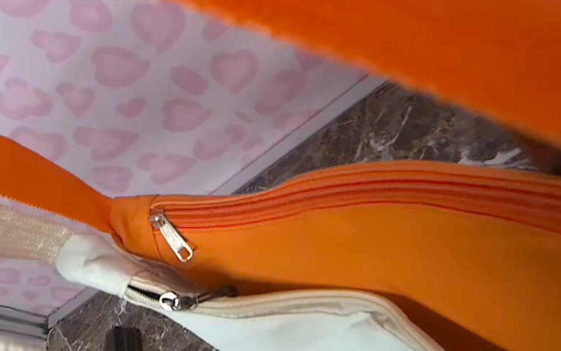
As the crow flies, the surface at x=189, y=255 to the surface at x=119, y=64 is 311mm.
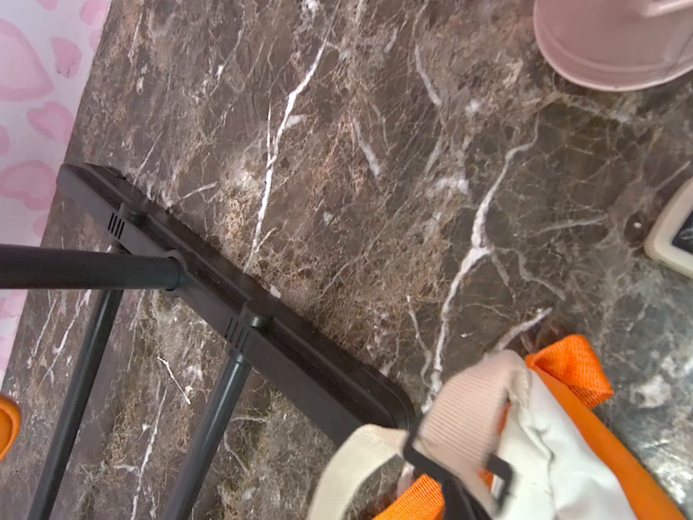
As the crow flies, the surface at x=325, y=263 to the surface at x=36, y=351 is 431mm.
